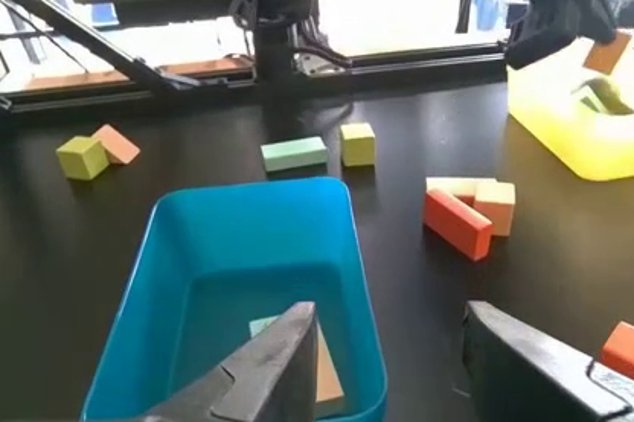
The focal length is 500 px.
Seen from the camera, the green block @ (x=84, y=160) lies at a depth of 0.468 m.
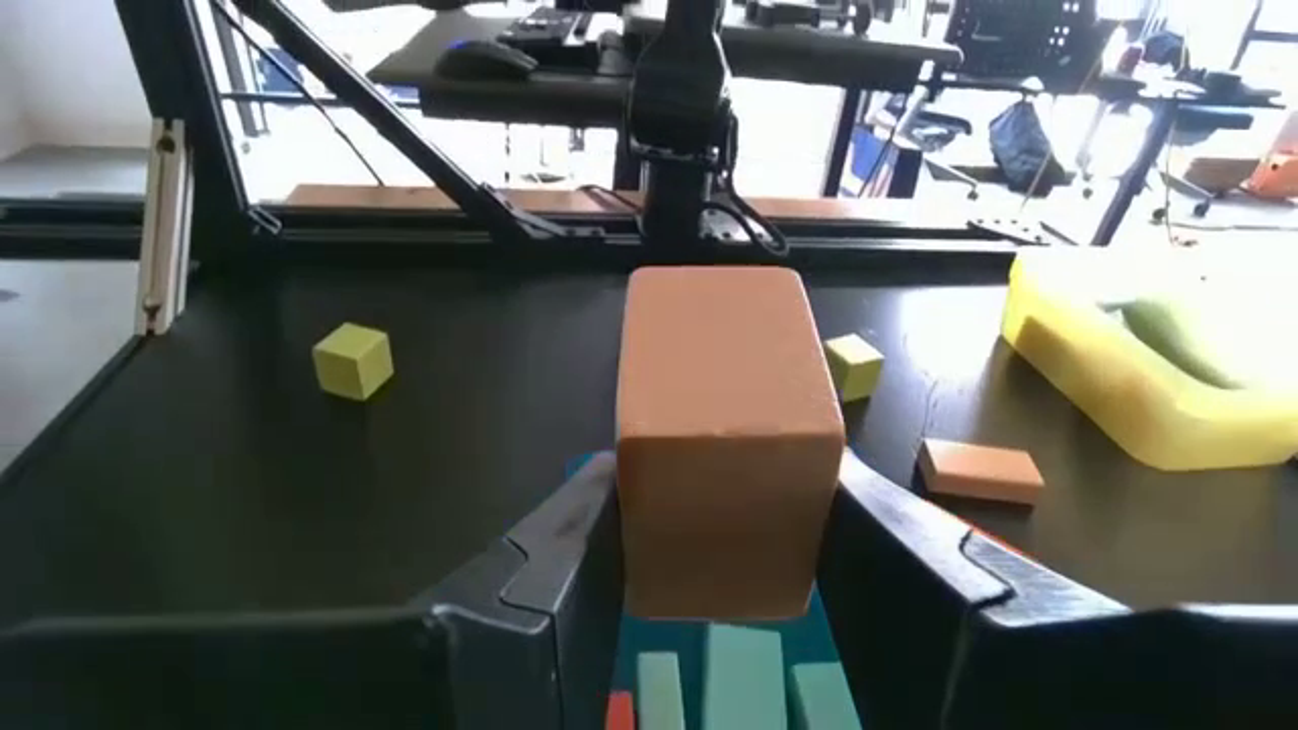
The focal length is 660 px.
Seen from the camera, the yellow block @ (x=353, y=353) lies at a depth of 0.370 m.
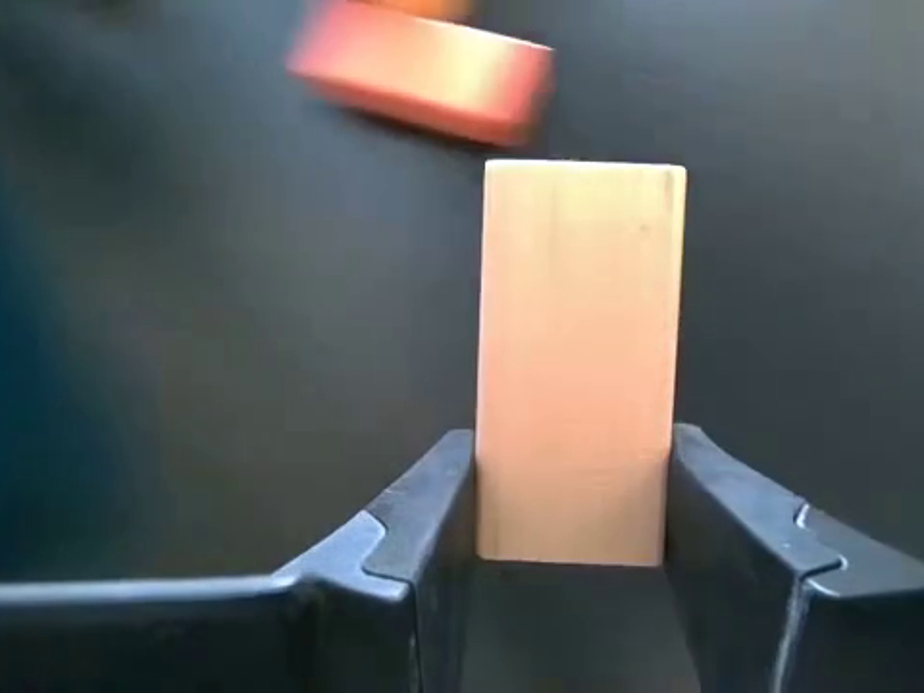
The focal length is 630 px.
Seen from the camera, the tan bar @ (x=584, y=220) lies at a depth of 0.103 m.
